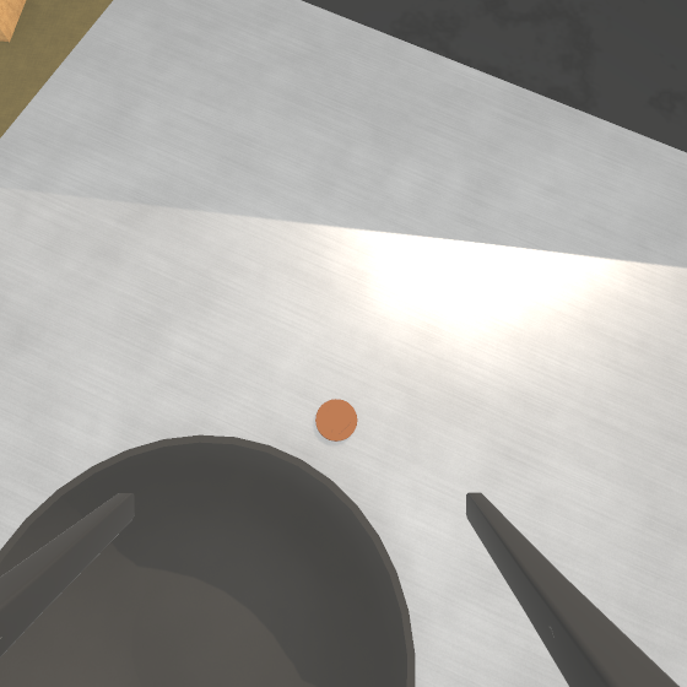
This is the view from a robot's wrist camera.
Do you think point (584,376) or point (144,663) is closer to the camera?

point (144,663)

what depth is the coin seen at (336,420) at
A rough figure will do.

236 millimetres

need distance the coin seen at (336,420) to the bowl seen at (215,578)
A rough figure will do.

92 millimetres

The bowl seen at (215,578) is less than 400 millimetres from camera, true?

yep

